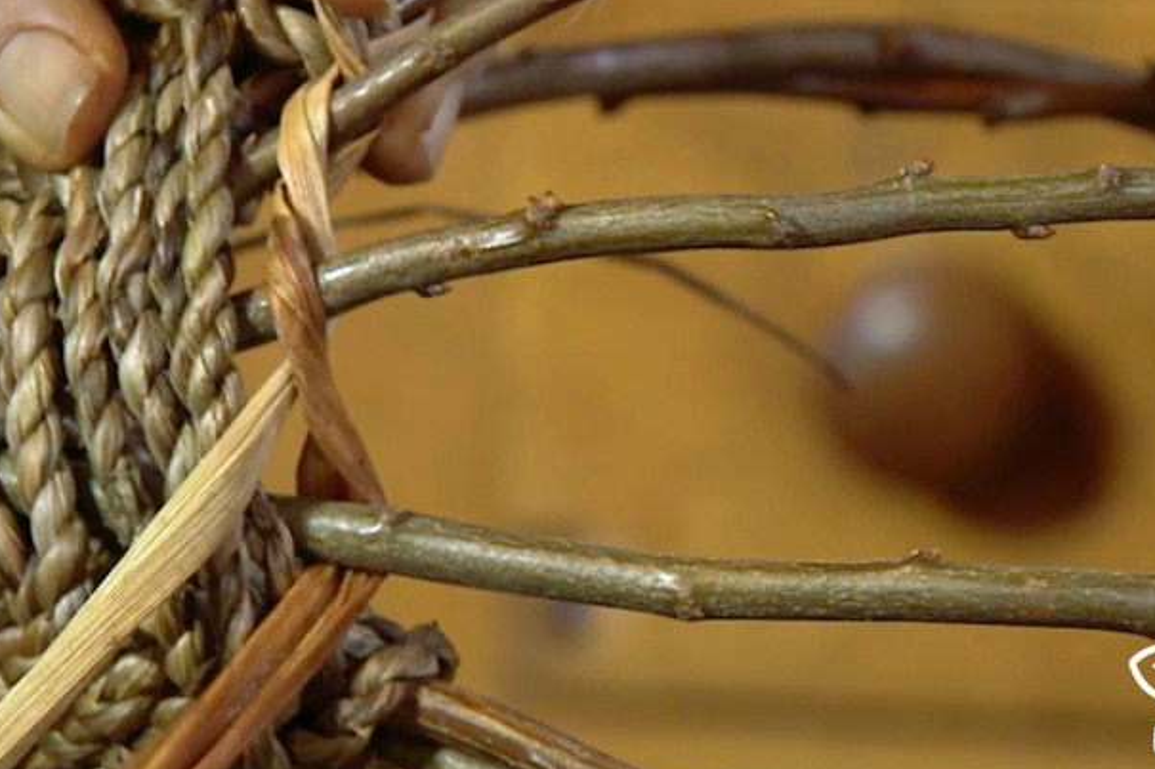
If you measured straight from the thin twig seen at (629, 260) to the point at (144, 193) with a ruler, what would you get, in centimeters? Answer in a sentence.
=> The thin twig seen at (629, 260) and the point at (144, 193) sit about 7.2 centimeters from each other.
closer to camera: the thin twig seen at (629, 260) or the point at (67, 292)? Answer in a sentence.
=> Between the thin twig seen at (629, 260) and the point at (67, 292), the one closer to the camera is the point at (67, 292).
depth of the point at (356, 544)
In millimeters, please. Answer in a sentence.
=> Relative to the camera, the point at (356, 544) sits at a depth of 239 millimeters.
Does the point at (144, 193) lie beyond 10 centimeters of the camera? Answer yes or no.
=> Yes.
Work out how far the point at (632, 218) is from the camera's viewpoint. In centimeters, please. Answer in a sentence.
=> Looking through the camera, the point at (632, 218) is about 23.2 centimeters away.
